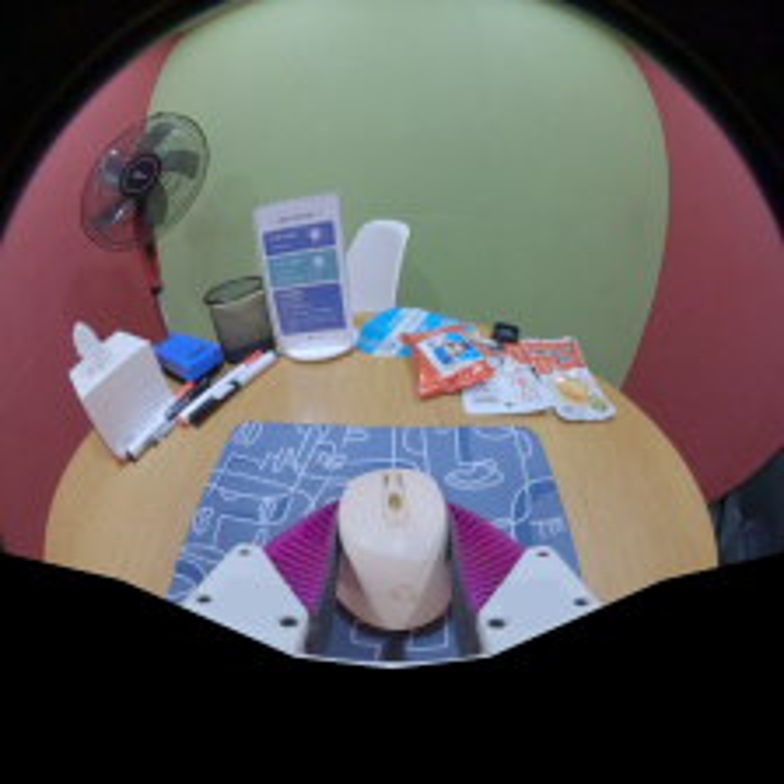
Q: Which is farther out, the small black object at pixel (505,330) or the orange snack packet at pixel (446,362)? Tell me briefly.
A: The small black object, I'd say.
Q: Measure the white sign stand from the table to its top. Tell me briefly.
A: It's 7.5 inches tall.
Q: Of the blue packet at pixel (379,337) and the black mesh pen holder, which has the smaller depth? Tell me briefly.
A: the black mesh pen holder
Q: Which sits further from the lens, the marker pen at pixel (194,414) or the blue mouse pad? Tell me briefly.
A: That's the marker pen.
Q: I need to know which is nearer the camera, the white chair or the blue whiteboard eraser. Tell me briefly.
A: I'd say the blue whiteboard eraser.
